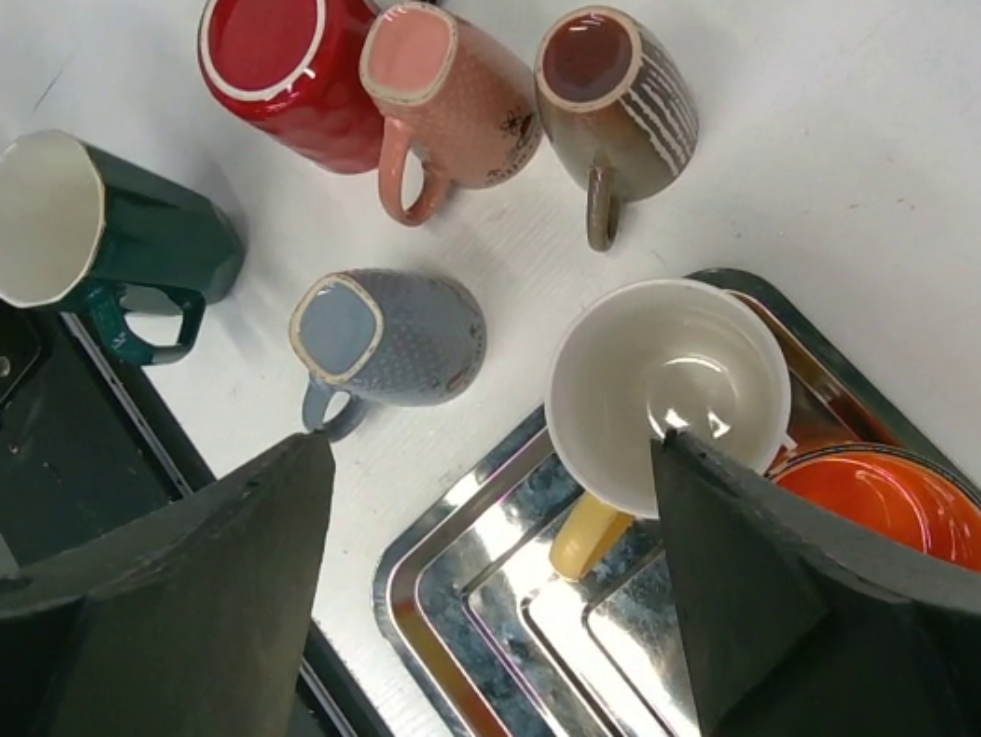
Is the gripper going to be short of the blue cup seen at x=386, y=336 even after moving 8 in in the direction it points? no
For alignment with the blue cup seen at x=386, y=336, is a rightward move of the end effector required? no
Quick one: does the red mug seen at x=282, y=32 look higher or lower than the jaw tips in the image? higher
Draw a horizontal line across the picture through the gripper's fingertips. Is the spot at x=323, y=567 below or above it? below
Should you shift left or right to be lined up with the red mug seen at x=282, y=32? left
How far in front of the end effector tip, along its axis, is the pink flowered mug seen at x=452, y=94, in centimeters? 19.7 cm
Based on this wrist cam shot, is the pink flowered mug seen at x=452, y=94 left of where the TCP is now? yes
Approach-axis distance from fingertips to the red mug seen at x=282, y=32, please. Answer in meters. 0.241 m
